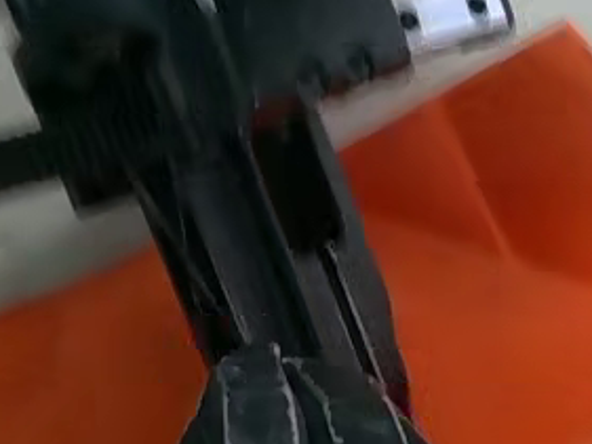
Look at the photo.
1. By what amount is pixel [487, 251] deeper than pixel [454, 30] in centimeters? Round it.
4 cm behind.
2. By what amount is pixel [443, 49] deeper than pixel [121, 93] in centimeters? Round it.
2 cm behind.
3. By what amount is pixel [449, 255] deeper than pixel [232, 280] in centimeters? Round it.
5 cm behind.
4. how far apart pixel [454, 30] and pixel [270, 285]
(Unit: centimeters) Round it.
approx 5 cm
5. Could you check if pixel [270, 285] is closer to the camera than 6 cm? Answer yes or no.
No.
